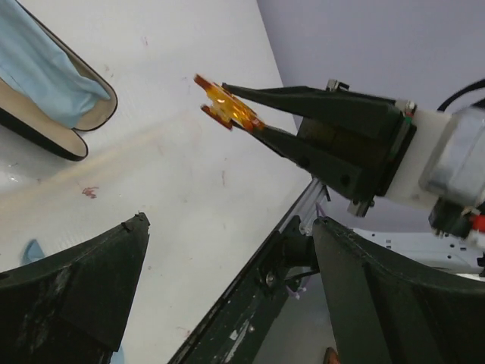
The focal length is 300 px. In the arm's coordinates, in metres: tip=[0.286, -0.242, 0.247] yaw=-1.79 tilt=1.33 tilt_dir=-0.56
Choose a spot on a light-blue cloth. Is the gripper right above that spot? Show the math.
Light-blue cloth: pixel (35, 67)
Spot straight below the gripper: (44, 245)
Gap right in the picture: about -0.044 m
Gap up in the picture: about 0.157 m
Picture right, in the arm's axes = (cos(yaw), sin(yaw)) = (cos(-1.79), sin(-1.79)) = (-0.217, -0.976)
Picture up, in the arm's axes = (-sin(yaw), cos(yaw)) = (0.976, -0.217)
Move = gap right * picture right + gap up * picture up = -0.044 * (-0.217, -0.976) + 0.157 * (0.976, -0.217) = (0.163, 0.009) m
Target = tip + move = (0.286, -0.242) + (0.163, 0.009) = (0.449, -0.233) m
Length of the move = sqrt(0.163^2 + 0.009^2) = 0.163 m
Lined up (within 0.02 m)? 0.163 >= 0.02, so no
